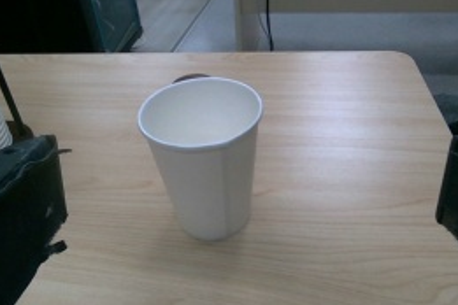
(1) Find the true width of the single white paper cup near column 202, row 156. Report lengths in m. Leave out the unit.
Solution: 0.062
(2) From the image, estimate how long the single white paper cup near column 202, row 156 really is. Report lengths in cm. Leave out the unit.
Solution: 10.5
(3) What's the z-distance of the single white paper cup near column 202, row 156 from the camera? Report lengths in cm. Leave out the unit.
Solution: 20.6
